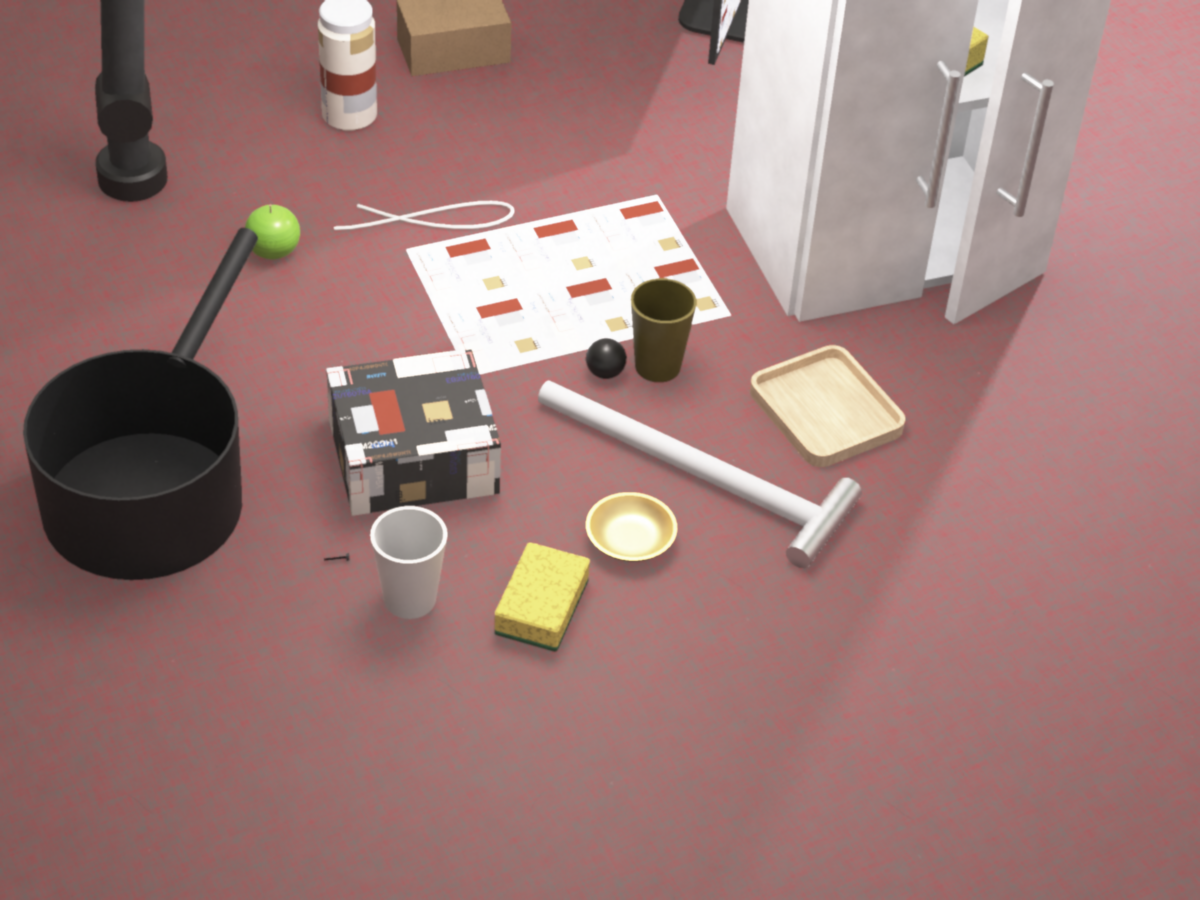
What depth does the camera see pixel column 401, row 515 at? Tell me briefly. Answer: Maybe 2.23m.
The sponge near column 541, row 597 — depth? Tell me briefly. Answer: Somewhere near 2.23m.
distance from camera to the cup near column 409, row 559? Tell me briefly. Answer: Around 2.26m.
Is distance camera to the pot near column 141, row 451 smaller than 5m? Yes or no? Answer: Yes.
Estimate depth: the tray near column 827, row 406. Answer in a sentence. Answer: That's 2.47m.
